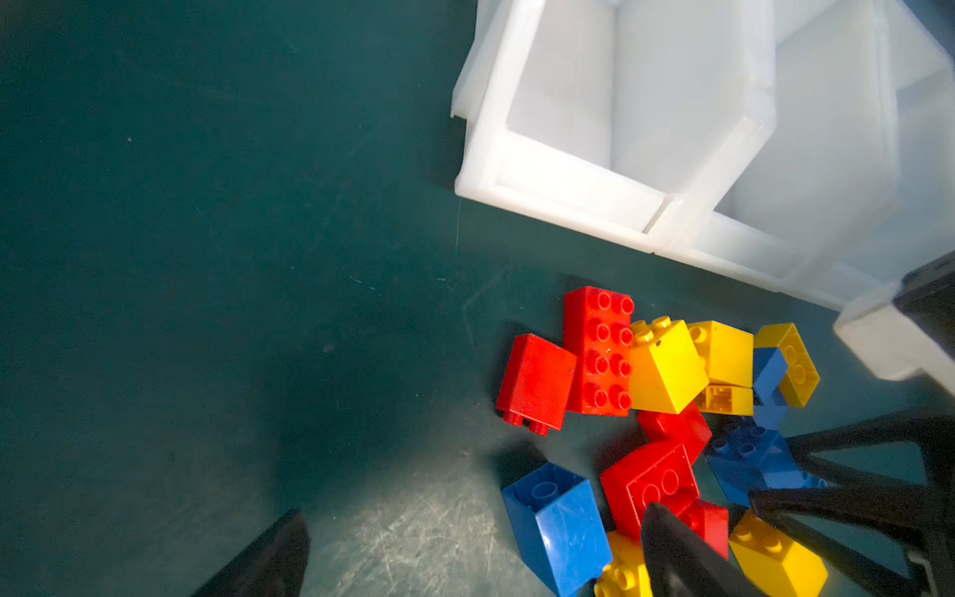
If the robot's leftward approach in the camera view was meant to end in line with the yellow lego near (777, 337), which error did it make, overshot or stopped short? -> overshot
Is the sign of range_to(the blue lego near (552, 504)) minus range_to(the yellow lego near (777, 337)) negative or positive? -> negative
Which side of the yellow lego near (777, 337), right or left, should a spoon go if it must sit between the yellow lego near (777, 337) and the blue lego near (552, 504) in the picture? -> left
